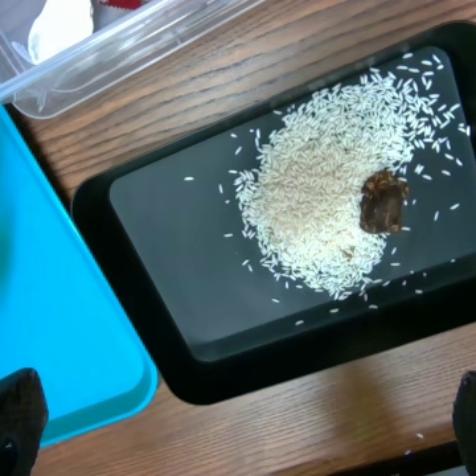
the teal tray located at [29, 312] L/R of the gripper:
left
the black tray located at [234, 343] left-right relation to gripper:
left
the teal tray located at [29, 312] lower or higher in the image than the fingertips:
higher
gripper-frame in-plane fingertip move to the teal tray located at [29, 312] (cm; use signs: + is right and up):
(-17.9, -12.9)
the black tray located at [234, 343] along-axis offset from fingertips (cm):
21.0
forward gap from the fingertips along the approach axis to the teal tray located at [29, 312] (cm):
21.7
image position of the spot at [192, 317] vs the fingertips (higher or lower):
higher
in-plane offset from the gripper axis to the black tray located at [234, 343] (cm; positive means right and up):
(-1.2, -15.3)
